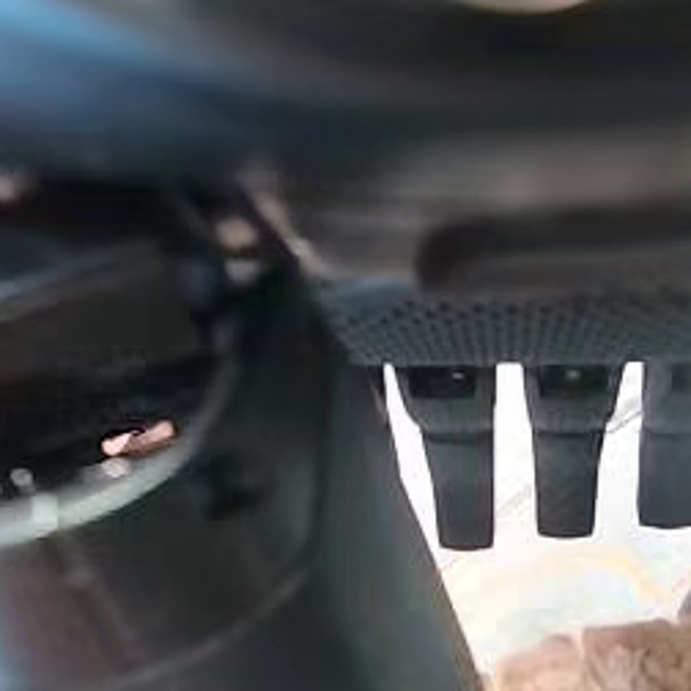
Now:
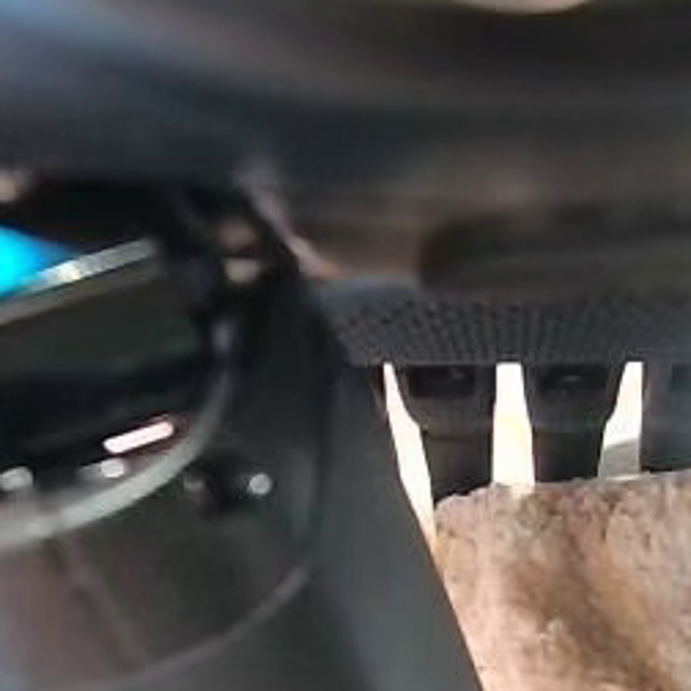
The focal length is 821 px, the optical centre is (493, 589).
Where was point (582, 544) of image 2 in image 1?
out of view
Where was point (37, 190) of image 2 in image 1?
on the gripper
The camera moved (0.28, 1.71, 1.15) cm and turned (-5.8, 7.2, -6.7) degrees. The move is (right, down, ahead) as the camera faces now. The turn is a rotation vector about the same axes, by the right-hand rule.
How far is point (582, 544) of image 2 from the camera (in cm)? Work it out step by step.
Same point in image 1: out of view, so can't triangulate
Depth by eye: about 12.3 cm
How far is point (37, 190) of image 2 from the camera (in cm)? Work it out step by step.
Same point in image 1: it moves with the camera, so can't triangulate
Depth by eye: about 5.0 cm
